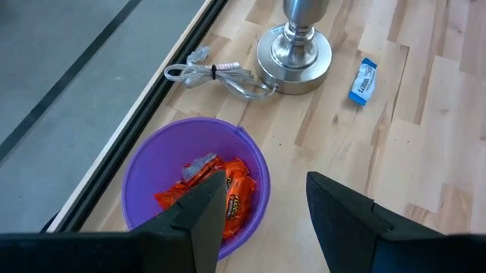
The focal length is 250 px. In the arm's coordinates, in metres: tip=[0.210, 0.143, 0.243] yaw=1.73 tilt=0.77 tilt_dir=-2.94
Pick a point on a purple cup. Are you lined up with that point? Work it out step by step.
Purple cup: pixel (196, 136)
Spot straight below the gripper: (263, 217)
Error right in the picture ≈ -0.077 m
Error up in the picture ≈ 0.097 m
Picture right, in the arm's axes = (cos(yaw), sin(yaw)) = (cos(1.73), sin(1.73)) = (-0.159, 0.987)
Picture up, in the arm's axes = (-sin(yaw), cos(yaw)) = (-0.987, -0.159)
Move = error right * picture right + error up * picture up = -0.077 * (-0.159, 0.987) + 0.097 * (-0.987, -0.159) = (-0.083, -0.091) m
New position = tip + move = (0.210, 0.143) + (-0.083, -0.091) = (0.127, 0.052) m
Distance to move = sqrt((-0.083)^2 + (-0.091)^2) = 0.123 m
Lined up (within 0.02 m)? 0.123 >= 0.02, so no
